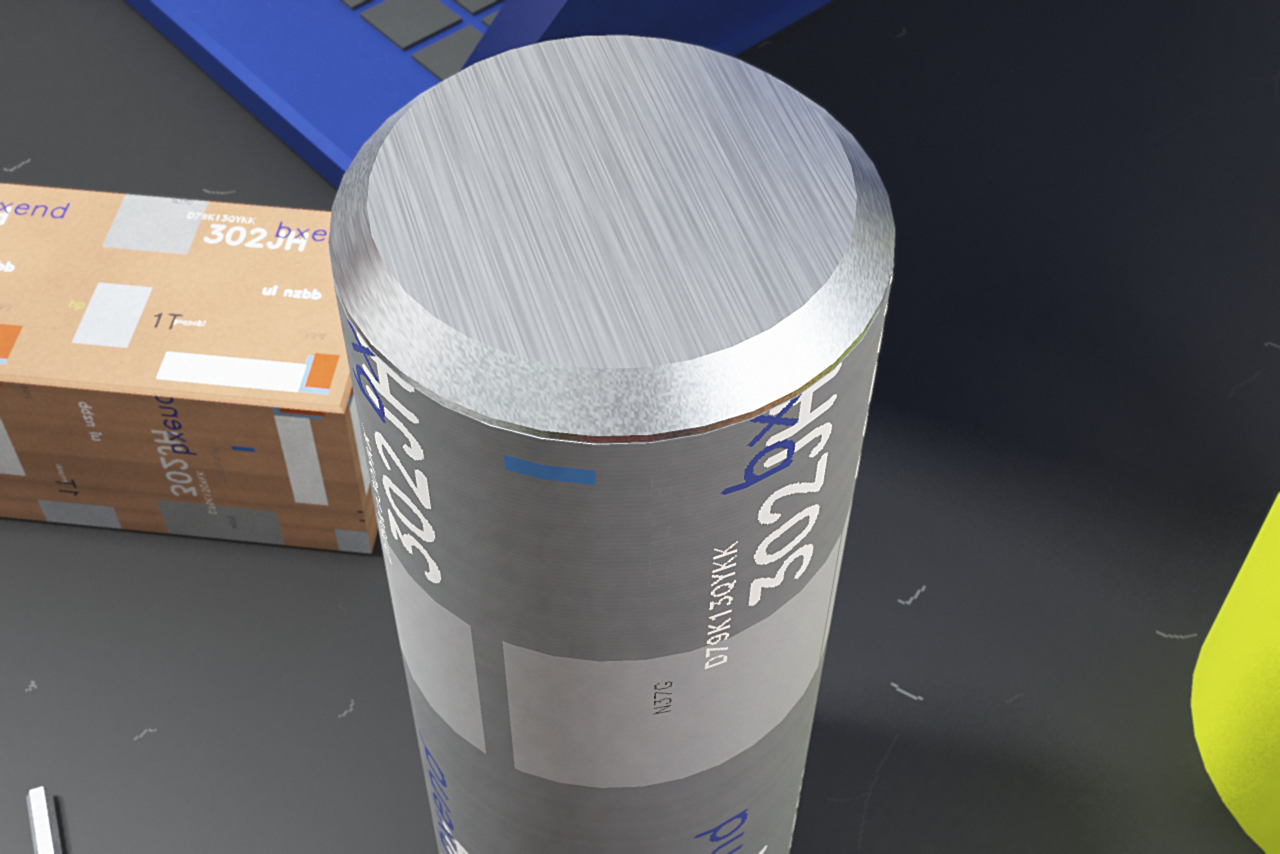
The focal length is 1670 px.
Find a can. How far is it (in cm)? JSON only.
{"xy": [612, 433], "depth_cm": 14.0}
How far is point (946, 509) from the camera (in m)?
0.299
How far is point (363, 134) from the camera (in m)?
0.344
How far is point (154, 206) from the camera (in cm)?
28.9
